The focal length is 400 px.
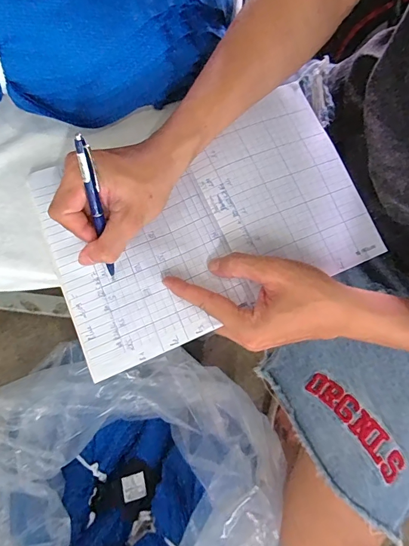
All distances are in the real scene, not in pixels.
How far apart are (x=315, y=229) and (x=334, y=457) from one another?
0.853ft

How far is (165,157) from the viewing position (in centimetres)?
33.1

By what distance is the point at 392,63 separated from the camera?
0.39 m

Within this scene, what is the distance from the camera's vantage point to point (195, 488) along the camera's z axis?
71.7cm

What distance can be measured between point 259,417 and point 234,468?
9.0cm

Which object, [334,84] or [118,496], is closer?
[334,84]

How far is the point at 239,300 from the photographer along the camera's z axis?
14.21 inches

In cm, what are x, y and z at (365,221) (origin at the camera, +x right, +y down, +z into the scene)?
(16.2, -5.4, 41.2)

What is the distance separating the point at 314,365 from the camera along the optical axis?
502mm

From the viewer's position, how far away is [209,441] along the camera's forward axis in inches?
28.45

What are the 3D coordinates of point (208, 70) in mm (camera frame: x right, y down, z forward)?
(4, -189, 351)

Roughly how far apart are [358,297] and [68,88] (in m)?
0.32

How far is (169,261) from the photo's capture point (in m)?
0.37

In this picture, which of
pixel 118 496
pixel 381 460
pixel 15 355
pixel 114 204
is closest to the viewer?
pixel 114 204

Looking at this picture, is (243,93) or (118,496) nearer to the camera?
(243,93)

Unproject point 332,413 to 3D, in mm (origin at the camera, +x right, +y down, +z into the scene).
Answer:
(143, 155, 480)

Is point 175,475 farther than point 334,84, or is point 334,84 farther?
point 175,475

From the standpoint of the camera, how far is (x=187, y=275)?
1.213 feet

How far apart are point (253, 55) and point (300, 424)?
0.42m

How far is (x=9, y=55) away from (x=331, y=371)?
0.47 metres

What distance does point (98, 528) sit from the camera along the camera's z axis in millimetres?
771

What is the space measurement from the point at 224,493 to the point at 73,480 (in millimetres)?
333

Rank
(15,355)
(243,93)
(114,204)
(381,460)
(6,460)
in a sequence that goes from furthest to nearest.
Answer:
(15,355) > (6,460) > (381,460) > (243,93) > (114,204)
